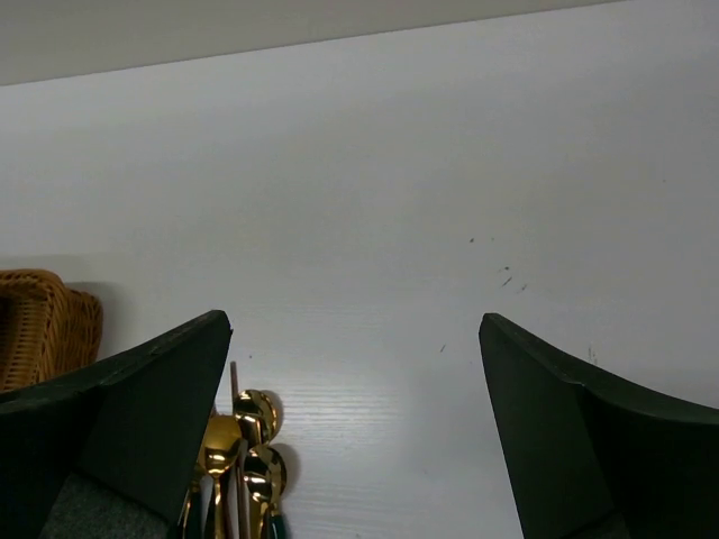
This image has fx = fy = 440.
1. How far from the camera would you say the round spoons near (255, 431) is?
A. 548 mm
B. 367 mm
B
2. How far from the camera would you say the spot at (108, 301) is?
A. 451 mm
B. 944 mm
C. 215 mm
A
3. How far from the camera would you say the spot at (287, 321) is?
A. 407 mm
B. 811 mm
A
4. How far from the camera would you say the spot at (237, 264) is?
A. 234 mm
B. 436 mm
B
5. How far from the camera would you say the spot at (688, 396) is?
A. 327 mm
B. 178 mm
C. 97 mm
A
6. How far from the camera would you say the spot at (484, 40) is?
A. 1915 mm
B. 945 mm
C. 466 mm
C
